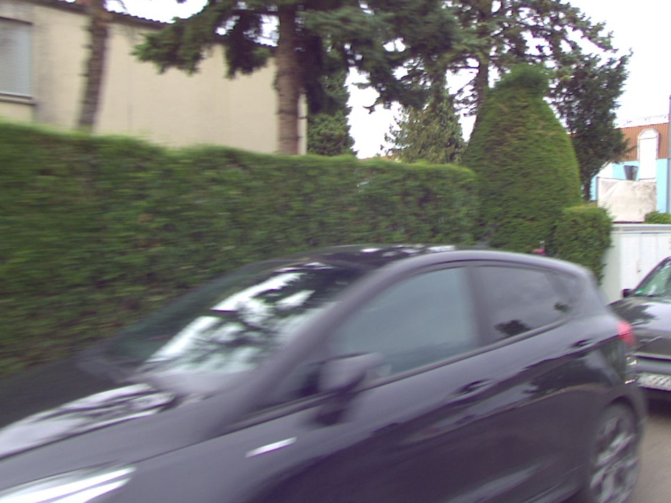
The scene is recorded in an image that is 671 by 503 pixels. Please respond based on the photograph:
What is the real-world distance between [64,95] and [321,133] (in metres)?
10.9

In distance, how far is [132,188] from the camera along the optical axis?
205 inches

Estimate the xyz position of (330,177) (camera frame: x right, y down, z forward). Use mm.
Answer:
(-51, -754, 6519)

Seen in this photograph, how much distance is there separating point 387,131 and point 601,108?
985 inches

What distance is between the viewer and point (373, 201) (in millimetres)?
6904

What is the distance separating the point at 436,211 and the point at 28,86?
10.3 m

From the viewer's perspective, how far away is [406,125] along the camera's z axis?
3789 cm

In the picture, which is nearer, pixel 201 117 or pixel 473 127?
pixel 473 127

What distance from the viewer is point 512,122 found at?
997cm

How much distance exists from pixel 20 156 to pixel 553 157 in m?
7.74

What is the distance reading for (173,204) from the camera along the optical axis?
5.46m

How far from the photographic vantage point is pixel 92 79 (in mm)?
7390

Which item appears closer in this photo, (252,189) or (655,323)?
(655,323)

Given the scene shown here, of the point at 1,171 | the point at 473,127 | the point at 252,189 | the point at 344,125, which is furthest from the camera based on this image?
the point at 344,125

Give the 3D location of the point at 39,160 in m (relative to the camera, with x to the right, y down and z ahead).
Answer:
(-2.26, -0.67, 4.80)

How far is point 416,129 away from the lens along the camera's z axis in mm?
37718

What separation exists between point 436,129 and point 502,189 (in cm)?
2742

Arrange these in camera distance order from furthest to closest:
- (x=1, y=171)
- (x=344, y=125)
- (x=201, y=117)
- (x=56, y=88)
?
(x=344, y=125) → (x=201, y=117) → (x=56, y=88) → (x=1, y=171)

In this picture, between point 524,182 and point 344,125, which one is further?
point 344,125

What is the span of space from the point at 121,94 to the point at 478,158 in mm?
8863

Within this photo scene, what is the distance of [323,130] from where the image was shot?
23.0m

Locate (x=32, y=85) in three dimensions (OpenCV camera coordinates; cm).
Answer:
(-654, -346, 1356)

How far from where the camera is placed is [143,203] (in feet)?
17.4
